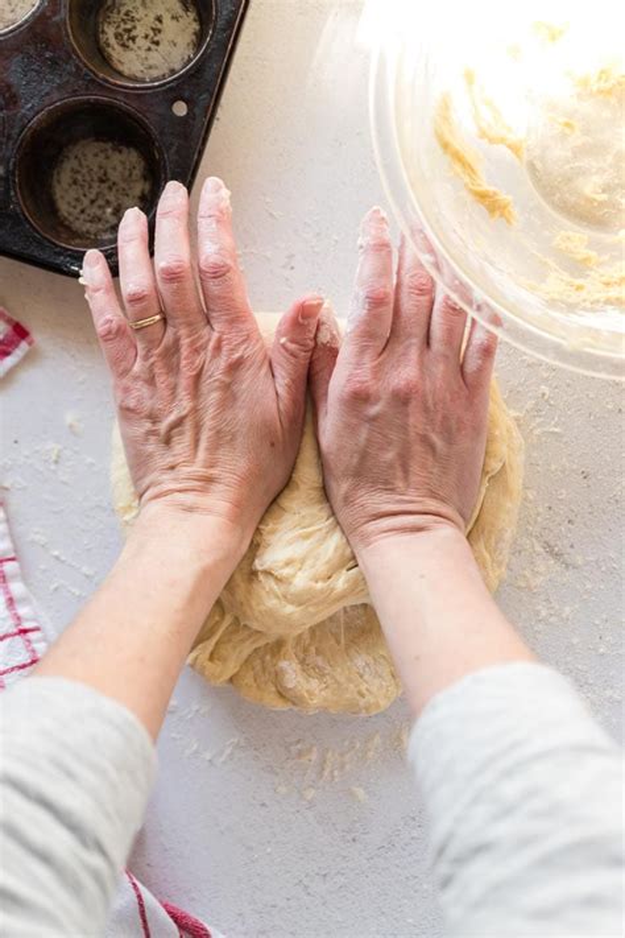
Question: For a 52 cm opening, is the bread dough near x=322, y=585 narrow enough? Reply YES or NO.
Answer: YES

